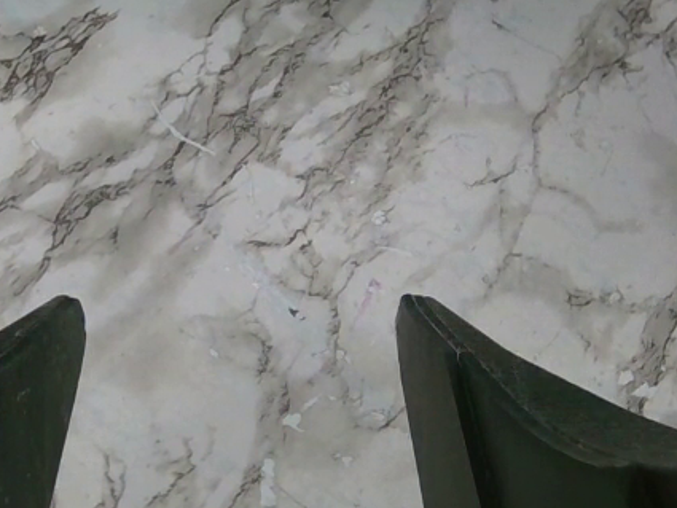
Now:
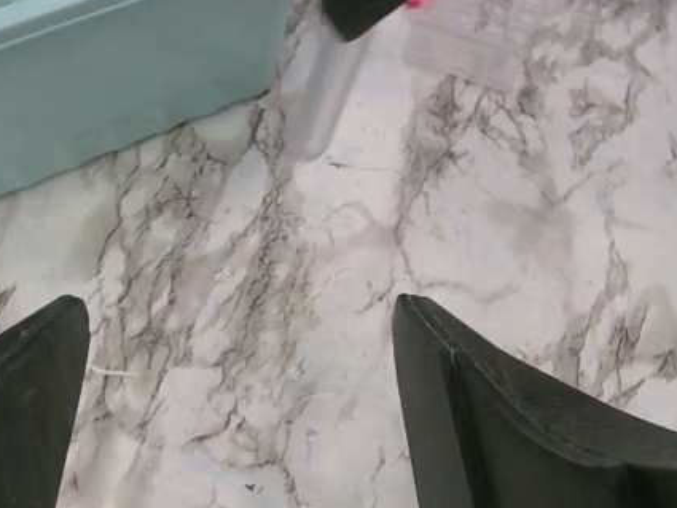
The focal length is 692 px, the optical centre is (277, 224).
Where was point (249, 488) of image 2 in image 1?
[291, 312]
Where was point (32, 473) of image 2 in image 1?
on the gripper
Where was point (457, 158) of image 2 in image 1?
[629, 71]
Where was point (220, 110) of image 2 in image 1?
out of view
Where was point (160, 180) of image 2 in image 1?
out of view
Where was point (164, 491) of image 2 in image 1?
[204, 280]
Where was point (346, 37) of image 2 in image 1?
moved
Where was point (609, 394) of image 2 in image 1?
out of view
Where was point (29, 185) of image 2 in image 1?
out of view
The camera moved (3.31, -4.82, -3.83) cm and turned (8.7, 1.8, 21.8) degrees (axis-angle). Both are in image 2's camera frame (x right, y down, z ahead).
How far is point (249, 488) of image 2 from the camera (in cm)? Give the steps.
In image 1: (291, 312)
Lens distortion: small
Corrected for the turn = (291, 312) rotated by (-8.7, -1.8, -21.8) degrees = (323, 411)
Parallax in y = 411 - 488 = -77 px
Pixels from centre = 411 - 224 = 187 px
Depth = (focal length * move down - pixels from centre * move ahead) / parallax = (692 * (-4.82) - 187 * (-3.83)) / (-77) = (-3335.44 - (-716.21)) / (-77) = -2619.23 / (-77) = 34.0 cm
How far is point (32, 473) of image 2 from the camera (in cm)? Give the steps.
In image 1: it moves with the camera, so can't triangulate
Estimated depth: about 11.2 cm
